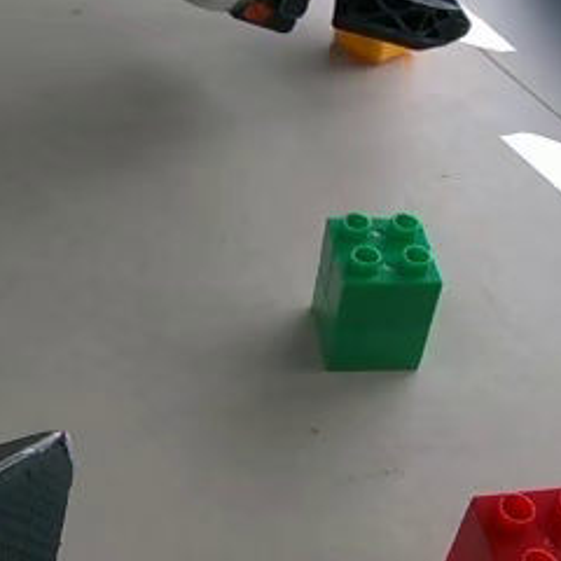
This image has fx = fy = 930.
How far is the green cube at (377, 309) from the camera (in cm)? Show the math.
Actual span ~ 4.6 cm
Edges: (377, 218), (377, 368)
Span in pixels = 368 - 218 = 150 px
Depth = focal length * actual span / span in pixels = 930 * 4.6 / 150 = 28.5 cm
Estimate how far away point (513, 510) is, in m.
0.21
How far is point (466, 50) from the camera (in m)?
0.45
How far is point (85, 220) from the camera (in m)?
0.32
